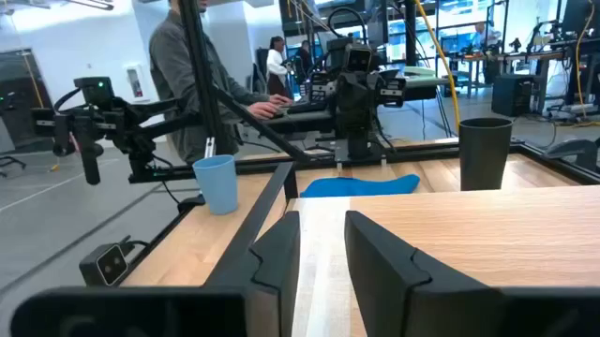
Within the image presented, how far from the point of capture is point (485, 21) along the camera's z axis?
4.51 metres

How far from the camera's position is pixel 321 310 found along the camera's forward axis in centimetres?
13.8

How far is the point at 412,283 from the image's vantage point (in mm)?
60

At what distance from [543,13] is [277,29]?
407.9 centimetres

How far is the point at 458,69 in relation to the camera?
16.166 feet

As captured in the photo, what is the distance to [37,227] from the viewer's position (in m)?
2.69

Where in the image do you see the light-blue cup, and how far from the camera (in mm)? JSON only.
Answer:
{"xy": [217, 183], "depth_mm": 566}

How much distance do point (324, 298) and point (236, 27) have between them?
6.10m

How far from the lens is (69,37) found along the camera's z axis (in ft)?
16.24

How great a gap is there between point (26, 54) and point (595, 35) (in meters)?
8.28

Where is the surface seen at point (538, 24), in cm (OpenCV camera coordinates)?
(344.8, -208.8, 429.8)

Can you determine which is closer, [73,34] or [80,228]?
[80,228]

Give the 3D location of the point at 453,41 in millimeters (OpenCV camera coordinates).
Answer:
(2400, -1988, 4633)

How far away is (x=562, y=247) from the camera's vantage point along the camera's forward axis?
15.7 cm

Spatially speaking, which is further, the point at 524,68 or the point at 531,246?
the point at 524,68

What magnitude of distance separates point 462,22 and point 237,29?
12.229ft

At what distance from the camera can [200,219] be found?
0.58m

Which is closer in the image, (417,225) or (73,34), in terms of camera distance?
(417,225)
